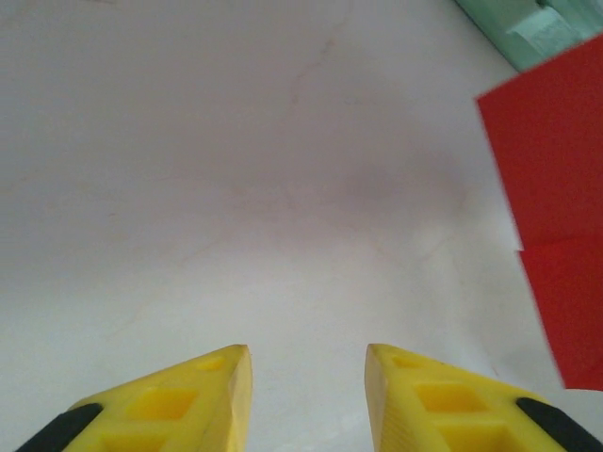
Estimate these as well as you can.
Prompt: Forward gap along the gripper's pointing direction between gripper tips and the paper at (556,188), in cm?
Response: 13.4

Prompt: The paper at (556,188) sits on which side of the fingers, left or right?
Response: right

